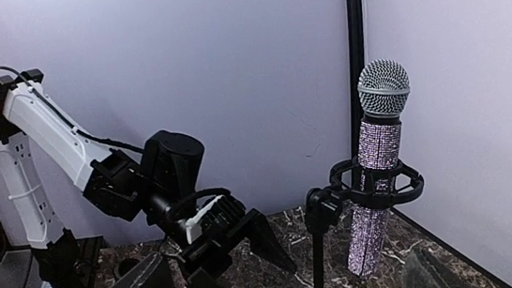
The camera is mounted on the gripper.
Q1. Someone who gets it right says the clip at (376,185) is on which side of the gripper in the camera view, right or left?
A1. right

Q2. One statement says the clip at (376,185) is right of the image centre; another says it is left. Which should be rejected, the second or the first?
A2. the second

